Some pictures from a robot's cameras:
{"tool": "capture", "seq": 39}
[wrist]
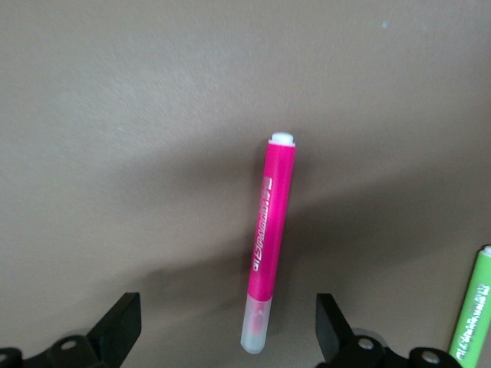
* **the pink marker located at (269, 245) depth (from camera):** 16.1 cm.
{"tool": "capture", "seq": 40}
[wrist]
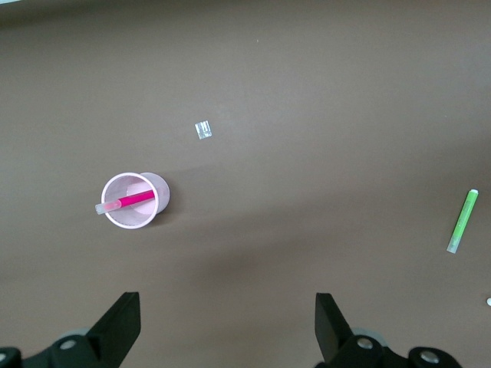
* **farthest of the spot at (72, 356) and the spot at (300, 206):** The spot at (300, 206).
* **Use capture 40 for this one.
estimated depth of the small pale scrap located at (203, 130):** 55.3 cm.
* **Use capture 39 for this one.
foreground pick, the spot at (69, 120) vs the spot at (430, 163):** The spot at (69, 120).
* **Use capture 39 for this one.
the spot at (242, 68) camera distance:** 16.0 cm.
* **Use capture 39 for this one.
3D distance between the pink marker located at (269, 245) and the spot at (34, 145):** 13.7 cm.
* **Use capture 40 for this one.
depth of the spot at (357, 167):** 57.0 cm.
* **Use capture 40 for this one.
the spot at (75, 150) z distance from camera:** 54.9 cm.
